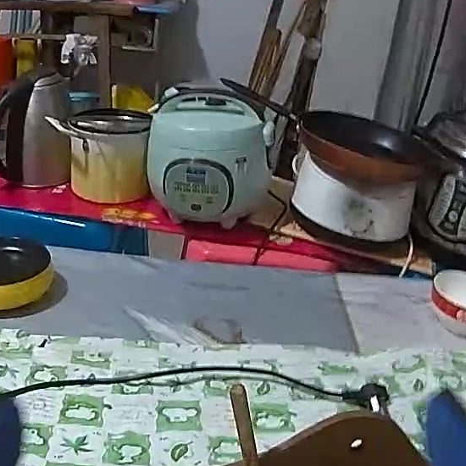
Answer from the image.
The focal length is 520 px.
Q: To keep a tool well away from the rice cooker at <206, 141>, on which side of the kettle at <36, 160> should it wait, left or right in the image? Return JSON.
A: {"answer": "left"}
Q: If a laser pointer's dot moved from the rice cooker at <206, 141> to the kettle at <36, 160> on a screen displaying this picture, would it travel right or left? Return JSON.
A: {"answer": "left"}
